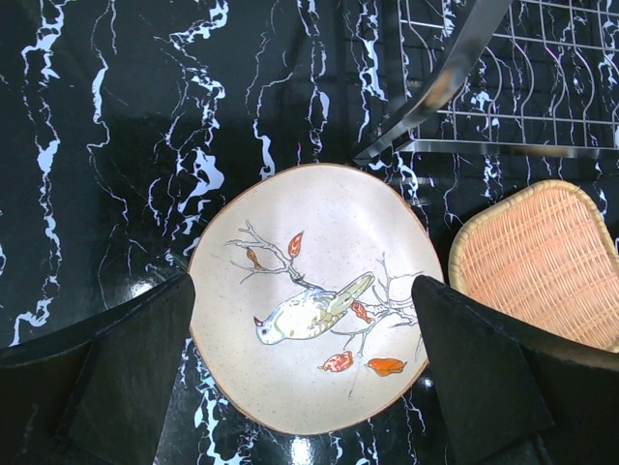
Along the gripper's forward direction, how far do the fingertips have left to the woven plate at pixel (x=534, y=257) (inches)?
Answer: 6.3
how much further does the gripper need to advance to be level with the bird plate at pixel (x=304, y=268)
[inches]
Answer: 3.6
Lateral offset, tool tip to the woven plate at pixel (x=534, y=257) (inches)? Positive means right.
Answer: 9.4
